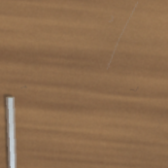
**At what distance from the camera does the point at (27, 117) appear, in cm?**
14.2 cm

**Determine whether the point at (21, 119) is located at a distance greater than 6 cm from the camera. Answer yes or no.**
yes

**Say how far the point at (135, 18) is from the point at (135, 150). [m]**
0.057 m

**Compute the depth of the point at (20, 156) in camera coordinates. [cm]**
14.4 cm

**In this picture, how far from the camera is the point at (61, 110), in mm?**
146 mm

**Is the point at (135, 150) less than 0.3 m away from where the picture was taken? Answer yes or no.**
yes

